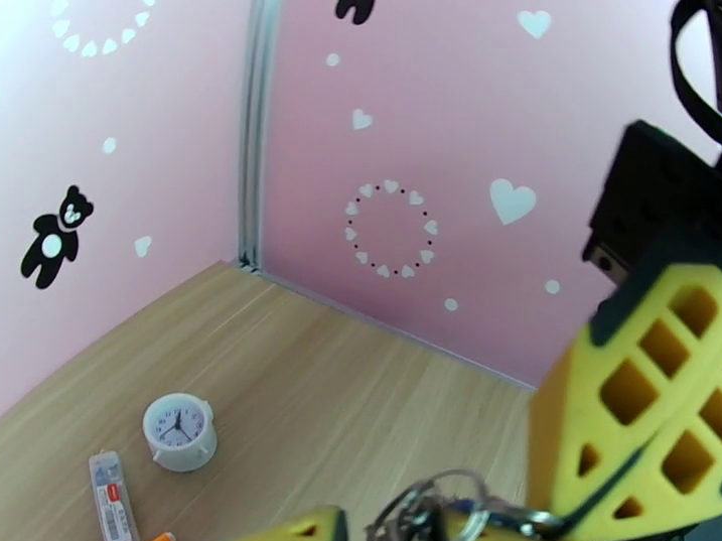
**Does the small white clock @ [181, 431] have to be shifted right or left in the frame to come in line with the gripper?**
right

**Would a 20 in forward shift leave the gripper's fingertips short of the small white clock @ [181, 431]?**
no

